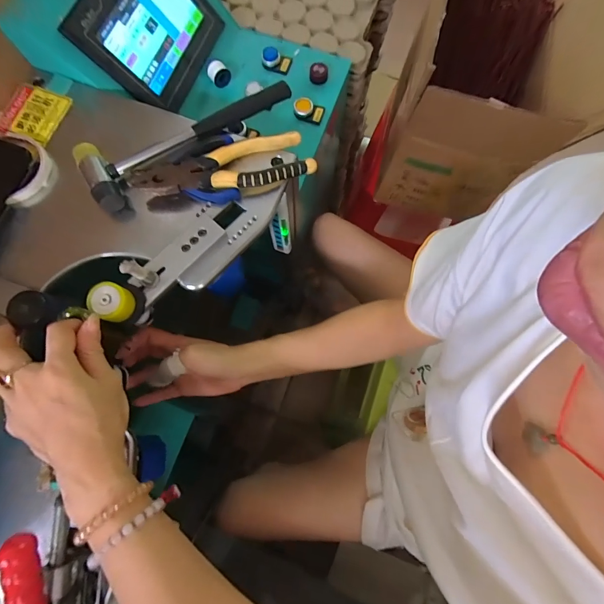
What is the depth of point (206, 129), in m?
0.374
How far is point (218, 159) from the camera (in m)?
0.374
